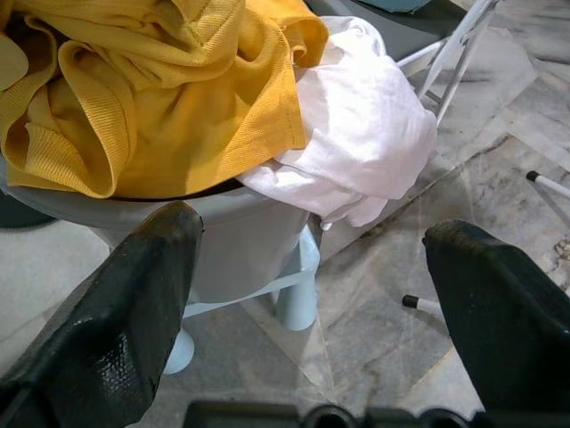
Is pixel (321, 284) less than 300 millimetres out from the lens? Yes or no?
No

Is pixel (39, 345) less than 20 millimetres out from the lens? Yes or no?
No

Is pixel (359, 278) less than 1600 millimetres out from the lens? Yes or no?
Yes

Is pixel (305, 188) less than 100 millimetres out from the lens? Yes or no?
No

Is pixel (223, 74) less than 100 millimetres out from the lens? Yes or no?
No

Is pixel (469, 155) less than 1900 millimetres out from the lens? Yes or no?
Yes

